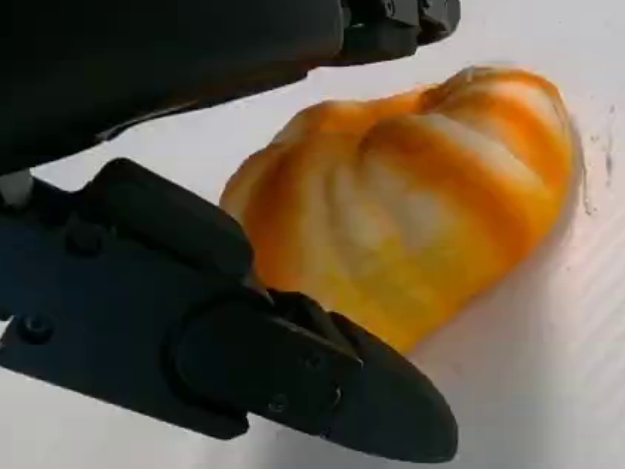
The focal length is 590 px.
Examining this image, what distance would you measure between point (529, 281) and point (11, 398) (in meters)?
0.226

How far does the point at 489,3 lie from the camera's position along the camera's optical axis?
22.7 centimetres

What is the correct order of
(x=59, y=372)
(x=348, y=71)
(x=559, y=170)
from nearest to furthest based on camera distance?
1. (x=59, y=372)
2. (x=559, y=170)
3. (x=348, y=71)

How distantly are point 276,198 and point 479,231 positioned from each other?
0.048 m

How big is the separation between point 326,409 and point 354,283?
1.77 inches

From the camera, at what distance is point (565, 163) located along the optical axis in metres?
0.144

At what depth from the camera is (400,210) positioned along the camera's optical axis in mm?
132

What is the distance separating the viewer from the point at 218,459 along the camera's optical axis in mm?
170

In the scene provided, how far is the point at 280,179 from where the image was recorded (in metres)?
0.141

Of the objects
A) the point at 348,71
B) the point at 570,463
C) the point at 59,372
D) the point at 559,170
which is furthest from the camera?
the point at 348,71

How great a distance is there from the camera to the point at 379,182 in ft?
0.440

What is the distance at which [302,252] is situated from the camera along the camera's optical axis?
0.135 meters

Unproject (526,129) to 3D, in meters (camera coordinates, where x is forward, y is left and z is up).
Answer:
(0.140, -0.053, 0.026)

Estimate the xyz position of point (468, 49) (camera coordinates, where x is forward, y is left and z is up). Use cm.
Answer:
(21.6, -6.0, 7.1)

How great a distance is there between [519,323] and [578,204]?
0.036m

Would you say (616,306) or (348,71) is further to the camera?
(348,71)

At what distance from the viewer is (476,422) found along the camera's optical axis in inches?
5.16

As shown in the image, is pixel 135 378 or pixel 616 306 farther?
pixel 616 306

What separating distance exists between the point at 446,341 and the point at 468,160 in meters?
0.047

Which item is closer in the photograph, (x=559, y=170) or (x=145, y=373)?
(x=145, y=373)

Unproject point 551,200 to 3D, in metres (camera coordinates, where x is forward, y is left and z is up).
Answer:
(0.139, -0.058, 0.008)

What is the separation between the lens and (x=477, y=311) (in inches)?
5.81

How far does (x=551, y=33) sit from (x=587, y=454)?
14.2 centimetres
